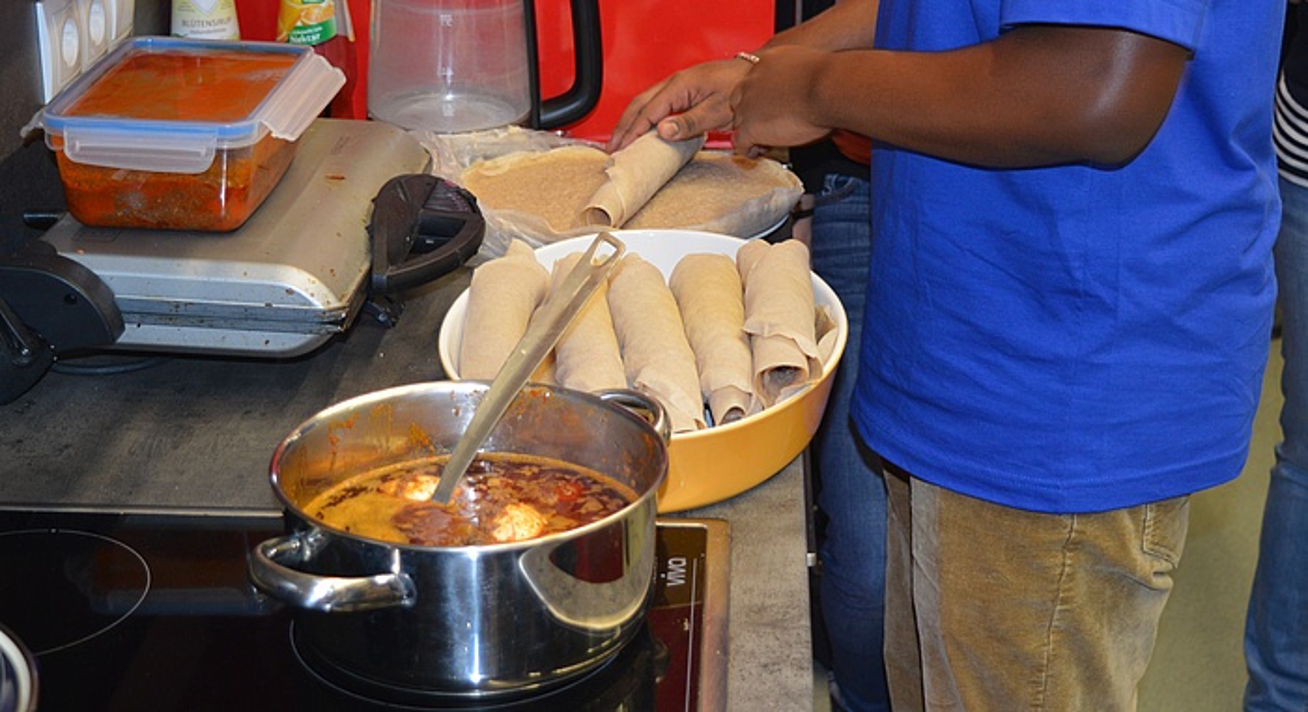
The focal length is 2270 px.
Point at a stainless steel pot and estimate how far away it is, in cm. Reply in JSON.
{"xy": [468, 583], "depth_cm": 135.8}
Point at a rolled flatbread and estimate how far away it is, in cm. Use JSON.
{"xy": [654, 341], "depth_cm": 174.7}
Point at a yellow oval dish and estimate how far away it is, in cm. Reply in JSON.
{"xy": [707, 447], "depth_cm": 163.7}
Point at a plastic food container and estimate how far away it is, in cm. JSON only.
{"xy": [184, 131], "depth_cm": 178.1}
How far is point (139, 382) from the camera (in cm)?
186.7
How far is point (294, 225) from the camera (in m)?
1.827
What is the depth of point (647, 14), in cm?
254.6
